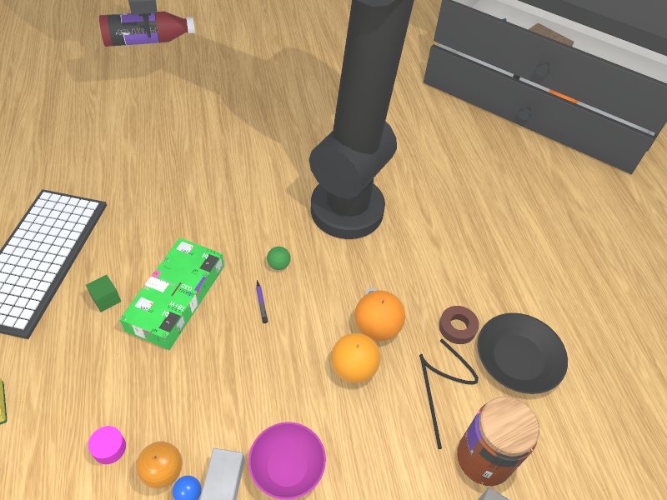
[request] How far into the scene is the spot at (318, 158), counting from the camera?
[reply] 1.048 m.
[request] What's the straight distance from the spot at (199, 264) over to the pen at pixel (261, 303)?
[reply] 0.127 m.
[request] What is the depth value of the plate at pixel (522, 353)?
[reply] 1.030 m.
